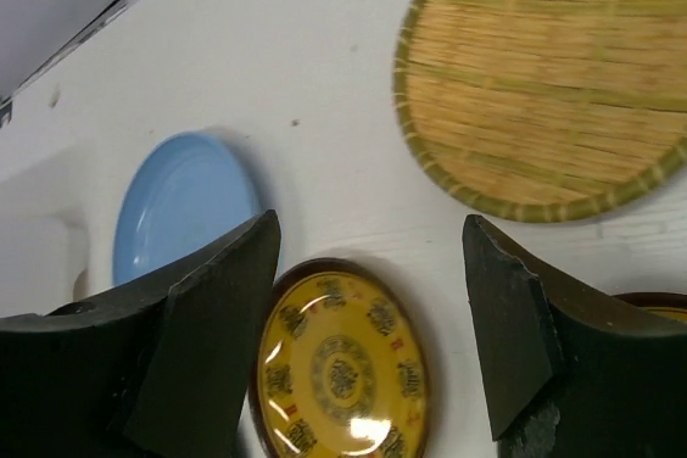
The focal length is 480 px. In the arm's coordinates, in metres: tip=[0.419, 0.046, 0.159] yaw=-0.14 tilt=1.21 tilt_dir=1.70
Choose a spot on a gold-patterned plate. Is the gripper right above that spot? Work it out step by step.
Gold-patterned plate: at (341, 361)
Going straight down, the gripper lands at: (517, 252)
Gap right in the image ≈ -0.120 m
Gap up in the image ≈ -0.065 m
Image right, in the arm's axes = (cos(yaw), sin(yaw)) = (cos(-0.14), sin(-0.14)) = (0.990, -0.140)
Image up, in the arm's axes = (-sin(yaw), cos(yaw)) = (0.140, 0.990)
Move = gap right × image right + gap up × image up = -0.120 × (0.990, -0.140) + (-0.065) × (0.140, 0.990) = (-0.128, -0.048) m
New position = tip + move = (0.419, 0.046) + (-0.128, -0.048) = (0.291, -0.002) m
Length of the move = √((-0.128)² + (-0.048)²) = 0.137 m
Lined up (within 0.02 m)? 0.137 ≥ 0.02, so no
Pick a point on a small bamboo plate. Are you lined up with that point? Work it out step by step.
Small bamboo plate: at (573, 56)
Going straight down, the gripper lands at: (517, 252)
Gap right in the image ≈ 0.040 m
Gap up in the image ≈ 0.097 m
Image right, in the arm's axes = (cos(yaw), sin(yaw)) = (cos(-0.14), sin(-0.14)) = (0.990, -0.140)
Image up, in the arm's axes = (-sin(yaw), cos(yaw)) = (0.140, 0.990)
Move = gap right × image right + gap up × image up = 0.040 × (0.990, -0.140) + 0.097 × (0.140, 0.990) = (0.053, 0.090) m
New position = tip + move = (0.419, 0.046) + (0.053, 0.090) = (0.472, 0.136) m
Length of the move = √(0.053² + 0.090²) = 0.104 m
Lined up (within 0.02 m)? 0.104 ≥ 0.02, so no
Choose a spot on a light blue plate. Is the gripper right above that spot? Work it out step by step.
Light blue plate: at (183, 202)
Going straight down, the gripper lands at: (517, 252)
Gap right in the image ≈ -0.301 m
Gap up in the image ≈ 0.052 m
Image right, in the arm's axes = (cos(yaw), sin(yaw)) = (cos(-0.14), sin(-0.14)) = (0.990, -0.140)
Image up, in the arm's axes = (-sin(yaw), cos(yaw)) = (0.140, 0.990)
Move = gap right × image right + gap up × image up = -0.301 × (0.990, -0.140) + 0.052 × (0.140, 0.990) = (-0.291, 0.094) m
New position = tip + move = (0.419, 0.046) + (-0.291, 0.094) = (0.128, 0.140) m
Length of the move = √((-0.291)² + 0.094²) = 0.306 m
Lined up (within 0.02 m)? 0.306 ≥ 0.02, so no
